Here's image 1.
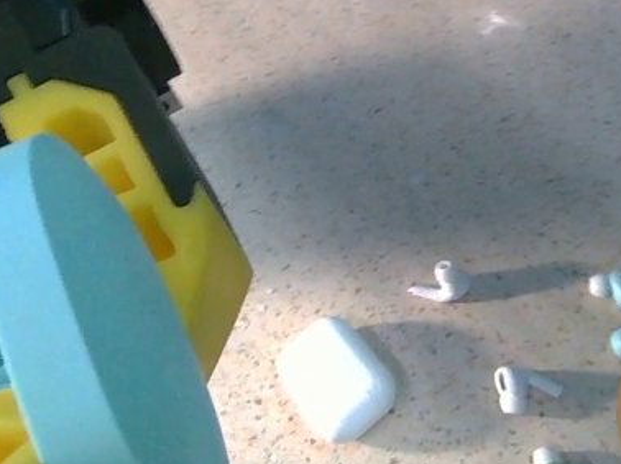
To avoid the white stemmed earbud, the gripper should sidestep left.
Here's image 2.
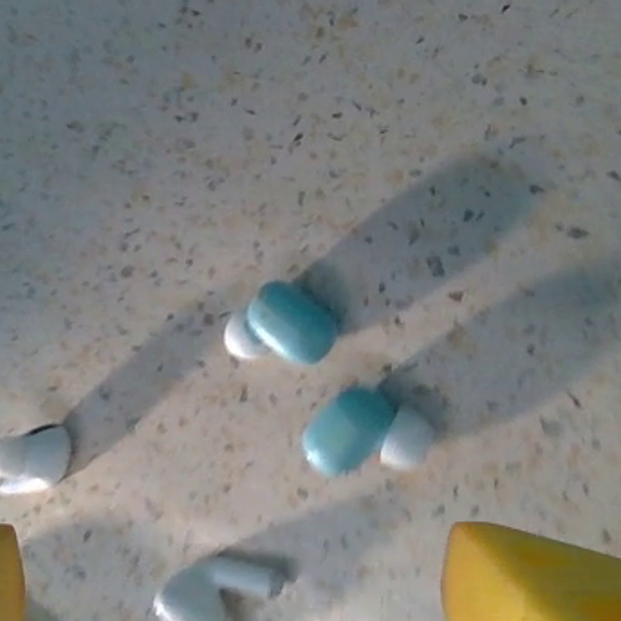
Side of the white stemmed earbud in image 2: left.
